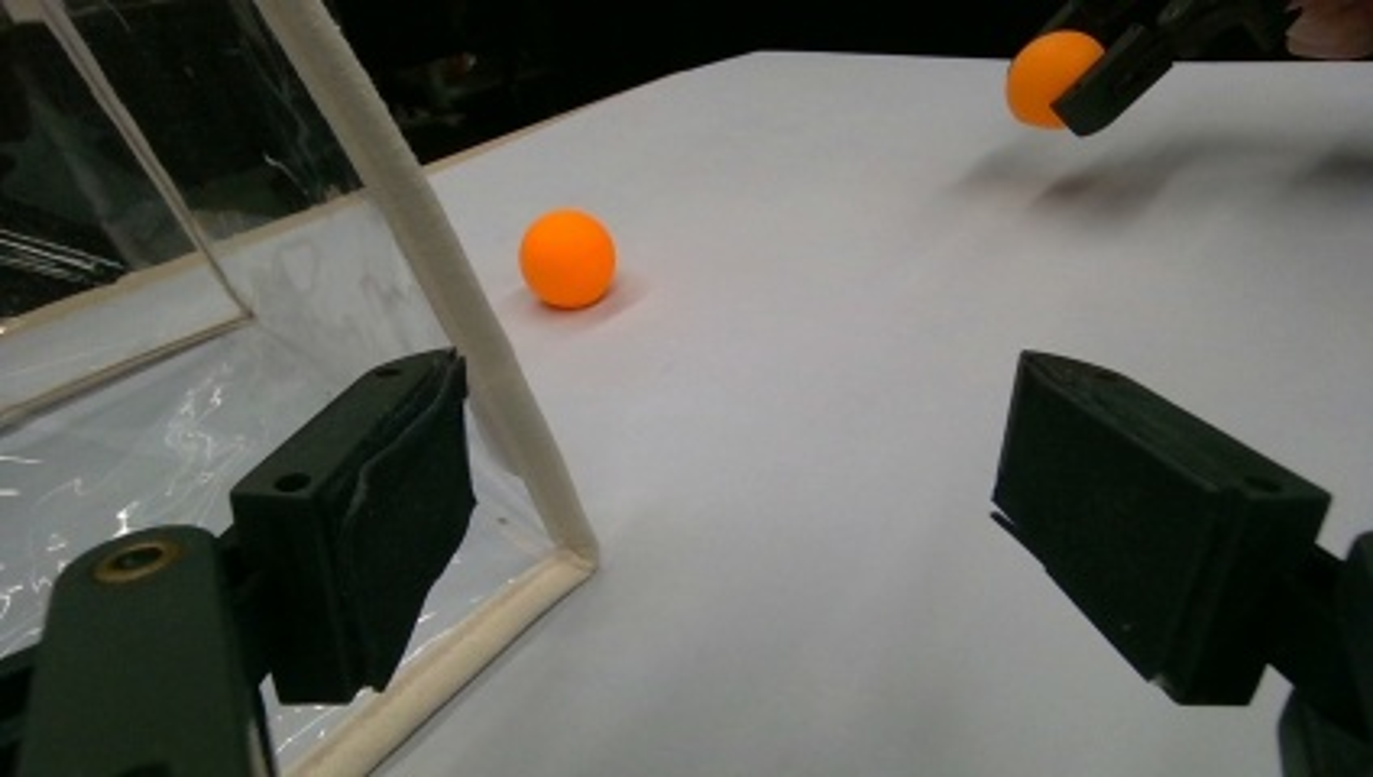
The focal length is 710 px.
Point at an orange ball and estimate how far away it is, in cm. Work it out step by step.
Position in the image: (565, 247)
Endpoints: (566, 208), (566, 305)
Span in the image = 305 - 208 = 97 px
Real span ≈ 4.0 cm
Depth = focal length * real span / span in the image = 710 * 4.0 / 97 = 29.3 cm
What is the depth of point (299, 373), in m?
0.28
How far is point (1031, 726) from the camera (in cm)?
13.8
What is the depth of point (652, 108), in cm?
56.0
